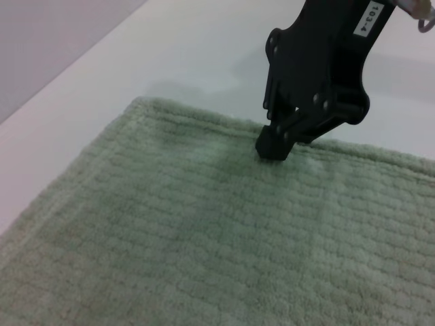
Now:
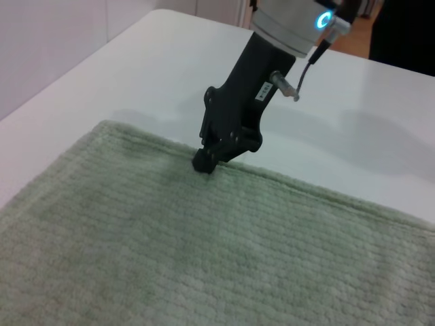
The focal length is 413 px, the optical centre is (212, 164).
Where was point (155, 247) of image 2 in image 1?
[216, 283]
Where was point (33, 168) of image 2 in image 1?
[49, 169]
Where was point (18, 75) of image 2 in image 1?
[29, 49]
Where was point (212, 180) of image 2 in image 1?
[292, 170]
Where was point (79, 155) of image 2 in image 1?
[107, 147]
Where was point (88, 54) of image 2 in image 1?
[120, 16]
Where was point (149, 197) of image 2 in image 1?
[202, 203]
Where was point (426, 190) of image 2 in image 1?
out of view
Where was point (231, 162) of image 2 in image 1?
[318, 141]
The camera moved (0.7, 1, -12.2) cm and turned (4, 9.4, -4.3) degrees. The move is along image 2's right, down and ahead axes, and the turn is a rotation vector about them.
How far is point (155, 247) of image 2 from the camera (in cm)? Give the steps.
Match in image 1: (216, 283)
Lens distortion: small
Corrected for the turn = (216, 283) rotated by (-4, -9.4, 4.3) degrees = (137, 314)
Disparity in y = 314 - 247 = 67 px
Pixels from centre = 314 - 164 = 150 px
Depth = (focal length * move down - pixels from centre * move ahead) / disparity = (413 * 1 - 150 * (-12.2)) / 67 = (413 - (-1830)) / 67 = 2243 / 67 = 33.5 cm
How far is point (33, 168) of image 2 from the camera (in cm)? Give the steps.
Match in image 1: (49, 169)
Lens distortion: small
Corrected for the turn = (49, 169) rotated by (-4, -9.4, 4.3) degrees = (-37, 184)
Disparity in x = -37 - 33 = -70 px
Pixels from centre = -37 - 212 = -249 px
Depth = (focal length * move right - pixels from centre * move ahead) / disparity = (413 * 0.7 - (-249) * (-12.2)) / (-70) = (289.1 - 3037.8) / (-70) = -2748.7 / (-70) = 39.3 cm
